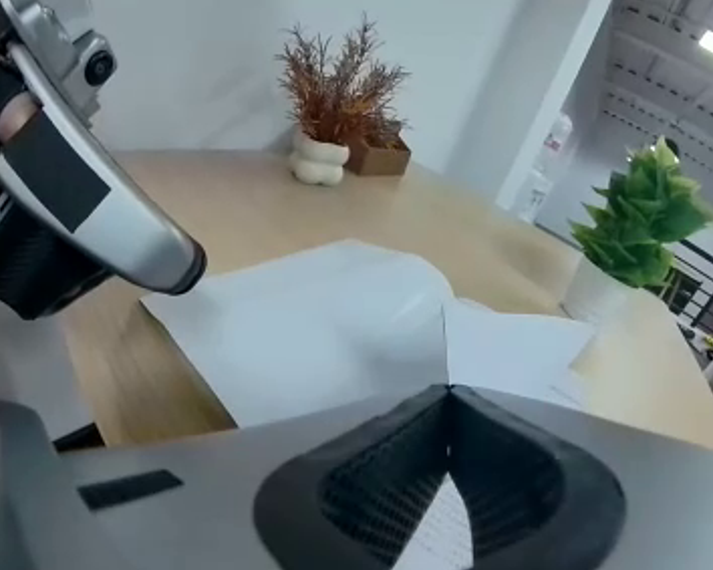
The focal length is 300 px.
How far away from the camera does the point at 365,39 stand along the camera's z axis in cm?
38.2

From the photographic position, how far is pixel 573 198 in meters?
4.034

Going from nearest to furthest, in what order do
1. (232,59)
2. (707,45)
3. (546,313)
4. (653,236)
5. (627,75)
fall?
(653,236) → (546,313) → (232,59) → (707,45) → (627,75)

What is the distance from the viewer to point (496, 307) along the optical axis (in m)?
0.374

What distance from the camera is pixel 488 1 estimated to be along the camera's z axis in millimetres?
721

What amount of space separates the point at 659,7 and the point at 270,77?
3505 millimetres

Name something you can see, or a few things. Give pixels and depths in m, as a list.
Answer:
- book [319, 311]: 0.259 m

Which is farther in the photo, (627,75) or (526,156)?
(627,75)

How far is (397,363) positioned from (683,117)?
5303mm

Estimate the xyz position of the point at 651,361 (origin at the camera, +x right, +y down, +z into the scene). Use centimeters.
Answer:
(45.3, 14.7, 33.6)

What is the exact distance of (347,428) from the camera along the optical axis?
0.297ft

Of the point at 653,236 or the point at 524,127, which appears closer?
the point at 653,236

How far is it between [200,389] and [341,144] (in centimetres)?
45.2

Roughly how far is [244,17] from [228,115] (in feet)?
0.598

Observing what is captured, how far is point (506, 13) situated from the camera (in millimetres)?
819

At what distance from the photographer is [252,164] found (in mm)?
552

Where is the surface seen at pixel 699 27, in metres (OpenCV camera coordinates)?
(2.848, -2.261, 0.918)

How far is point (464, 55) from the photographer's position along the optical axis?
0.856m
